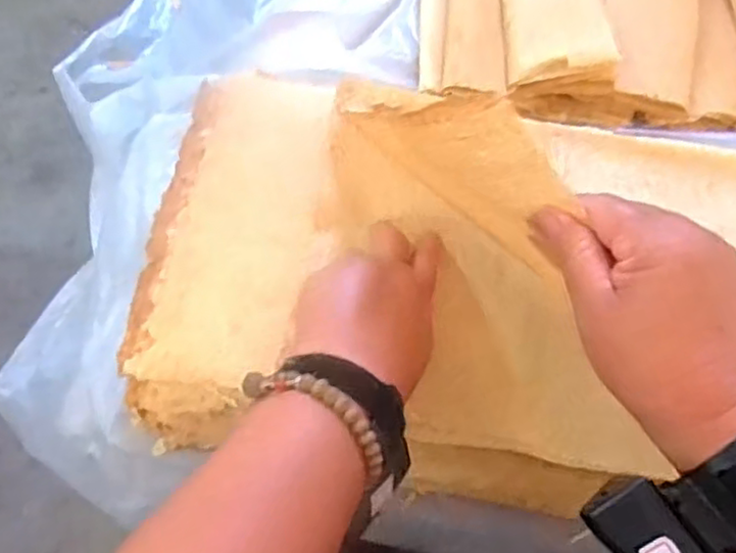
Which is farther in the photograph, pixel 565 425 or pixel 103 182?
pixel 103 182

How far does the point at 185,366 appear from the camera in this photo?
467mm

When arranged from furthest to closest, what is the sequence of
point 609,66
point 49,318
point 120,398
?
1. point 49,318
2. point 609,66
3. point 120,398

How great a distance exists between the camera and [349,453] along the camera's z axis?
0.34m

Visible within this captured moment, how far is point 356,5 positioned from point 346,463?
0.53 m

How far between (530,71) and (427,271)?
0.918 feet

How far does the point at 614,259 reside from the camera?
33.6 centimetres

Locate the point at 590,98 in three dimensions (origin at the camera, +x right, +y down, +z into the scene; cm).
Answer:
(21.2, -17.0, 66.4)

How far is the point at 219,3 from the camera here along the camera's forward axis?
77.8 centimetres

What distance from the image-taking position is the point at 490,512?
534 millimetres

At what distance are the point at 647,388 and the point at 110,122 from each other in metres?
0.55

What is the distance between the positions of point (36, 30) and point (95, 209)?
848mm

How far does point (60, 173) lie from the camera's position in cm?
121.7

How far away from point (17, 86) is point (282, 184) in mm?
974

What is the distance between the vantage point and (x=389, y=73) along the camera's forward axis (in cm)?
70.2

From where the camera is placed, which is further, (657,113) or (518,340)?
(657,113)

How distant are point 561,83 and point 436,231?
23.4cm

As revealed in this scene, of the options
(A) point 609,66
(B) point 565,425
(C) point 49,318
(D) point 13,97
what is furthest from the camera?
(D) point 13,97

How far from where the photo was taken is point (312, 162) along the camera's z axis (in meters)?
0.54

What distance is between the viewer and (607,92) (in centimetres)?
65.4

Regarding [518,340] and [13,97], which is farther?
[13,97]

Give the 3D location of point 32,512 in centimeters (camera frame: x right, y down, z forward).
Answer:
(-47.0, 32.9, 96.6)

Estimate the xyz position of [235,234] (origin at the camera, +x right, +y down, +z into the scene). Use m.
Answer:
(-0.099, -0.031, 0.515)
